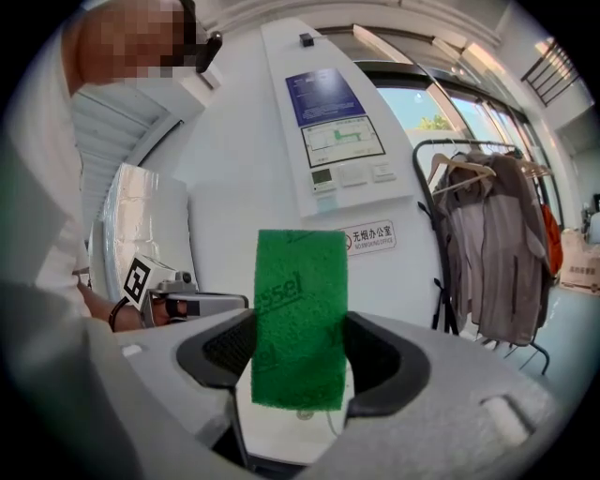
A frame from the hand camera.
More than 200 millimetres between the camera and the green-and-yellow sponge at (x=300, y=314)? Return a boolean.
false
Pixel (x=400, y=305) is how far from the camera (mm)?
446 millimetres
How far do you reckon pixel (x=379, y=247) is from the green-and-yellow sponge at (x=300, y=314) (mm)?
496 millimetres
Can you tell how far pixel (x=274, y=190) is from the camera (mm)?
583 millimetres
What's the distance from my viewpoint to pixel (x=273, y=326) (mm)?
86 millimetres
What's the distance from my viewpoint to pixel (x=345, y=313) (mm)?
86 millimetres
